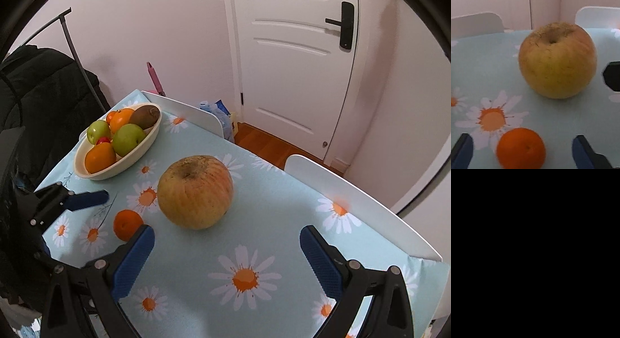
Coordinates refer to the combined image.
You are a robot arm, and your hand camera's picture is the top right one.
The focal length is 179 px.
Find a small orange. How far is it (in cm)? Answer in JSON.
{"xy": [520, 155], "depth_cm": 11.4}
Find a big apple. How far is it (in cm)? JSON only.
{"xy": [557, 60], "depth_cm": 13.0}
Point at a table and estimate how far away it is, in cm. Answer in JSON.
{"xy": [553, 122], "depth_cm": 16.1}
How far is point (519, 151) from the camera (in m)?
0.11
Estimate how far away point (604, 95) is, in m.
0.17
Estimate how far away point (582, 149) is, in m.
0.09
